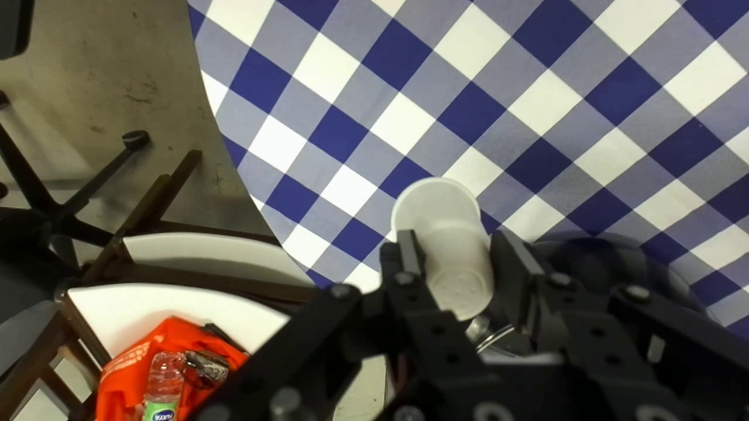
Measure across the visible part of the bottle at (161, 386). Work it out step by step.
Actual size ≈ 7.1 cm
Endpoints: (147, 384), (181, 390)
Apparent size = √((181 − 147)² + (390 − 384)²) = 35 px
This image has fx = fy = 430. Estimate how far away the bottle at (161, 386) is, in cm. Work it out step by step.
Depth = focal length × actual size ÷ apparent size = 430 × 7.1 ÷ 35 = 87.2 cm
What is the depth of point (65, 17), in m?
1.166
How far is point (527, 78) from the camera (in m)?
0.354
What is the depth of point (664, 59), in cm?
33.6
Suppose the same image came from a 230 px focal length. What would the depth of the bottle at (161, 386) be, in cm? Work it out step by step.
Depth = focal length × actual size ÷ apparent size = 230 × 7.1 ÷ 35 = 46.7 cm
